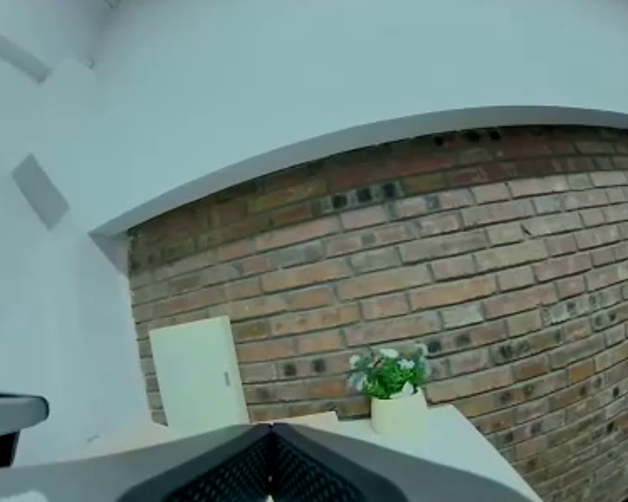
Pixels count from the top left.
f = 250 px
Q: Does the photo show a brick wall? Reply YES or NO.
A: YES.
